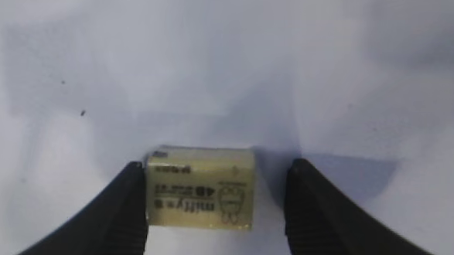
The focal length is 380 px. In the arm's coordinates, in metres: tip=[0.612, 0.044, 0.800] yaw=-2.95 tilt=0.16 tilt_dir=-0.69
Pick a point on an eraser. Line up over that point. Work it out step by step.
Eraser: at (199, 198)
Where the gripper would land: (214, 171)
Gap right in the picture ≈ -0.004 m
Gap up in the picture ≈ -0.002 m
Picture right, in the arm's axes = (cos(yaw), sin(yaw)) = (cos(-2.95), sin(-2.95)) = (-0.982, -0.190)
Picture up, in the arm's axes = (-sin(yaw), cos(yaw)) = (0.190, -0.982)
Move = gap right × picture right + gap up × picture up = -0.004 × (-0.982, -0.190) + (-0.002) × (0.190, -0.982) = (0.004, 0.003) m
Goal = tip + move = (0.612, 0.044) + (0.004, 0.003) = (0.616, 0.047) m
Distance to move = √(0.004² + 0.003²) = 0.005 m
Lined up before the move (within 0.02 m)? 0.005 < 0.02, so yes
